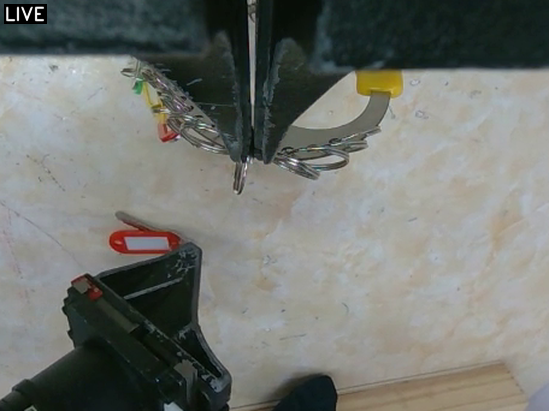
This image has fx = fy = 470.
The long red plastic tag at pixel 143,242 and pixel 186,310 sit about 84 mm from each other.
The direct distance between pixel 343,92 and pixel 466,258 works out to 210 mm.
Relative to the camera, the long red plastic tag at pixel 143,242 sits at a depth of 330 mm.
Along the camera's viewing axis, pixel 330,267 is 388 mm out.
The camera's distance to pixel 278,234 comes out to 356 mm.
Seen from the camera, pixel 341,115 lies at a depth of 308 mm.
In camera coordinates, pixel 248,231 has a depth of 348 mm.
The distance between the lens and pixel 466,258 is 419 mm.
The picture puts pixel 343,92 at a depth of 299 mm.
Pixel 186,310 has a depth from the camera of 266 mm.
